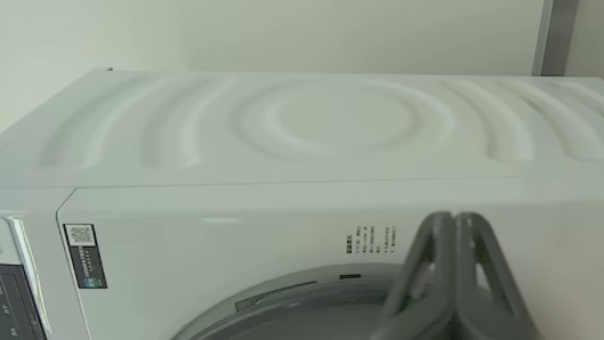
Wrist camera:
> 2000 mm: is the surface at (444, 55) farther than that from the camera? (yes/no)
no
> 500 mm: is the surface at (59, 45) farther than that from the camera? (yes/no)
yes
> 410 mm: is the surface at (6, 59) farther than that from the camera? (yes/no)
yes
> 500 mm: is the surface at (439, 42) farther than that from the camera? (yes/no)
yes
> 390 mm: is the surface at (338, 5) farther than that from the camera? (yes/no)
yes
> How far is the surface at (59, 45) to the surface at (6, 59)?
85 mm
